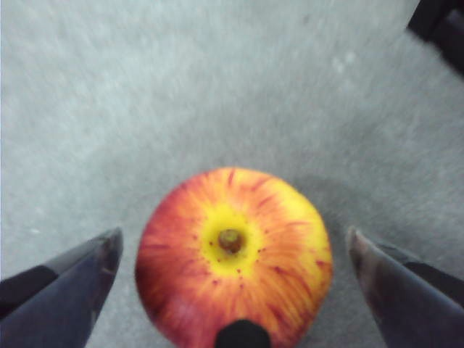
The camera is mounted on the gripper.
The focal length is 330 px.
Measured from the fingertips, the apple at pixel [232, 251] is 3.0 cm away.
